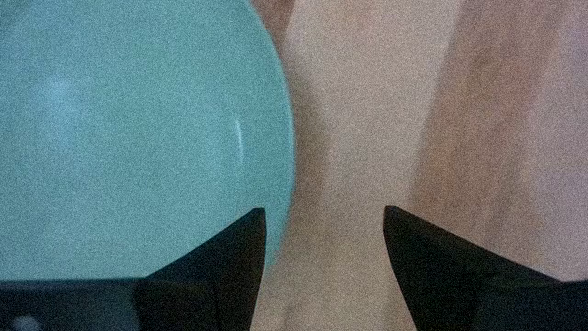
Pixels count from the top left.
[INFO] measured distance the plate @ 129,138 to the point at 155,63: 49 mm
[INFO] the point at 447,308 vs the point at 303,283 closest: the point at 447,308
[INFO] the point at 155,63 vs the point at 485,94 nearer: the point at 485,94
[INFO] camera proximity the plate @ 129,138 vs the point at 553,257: the point at 553,257
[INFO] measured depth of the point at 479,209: 149 mm
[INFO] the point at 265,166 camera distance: 161 mm
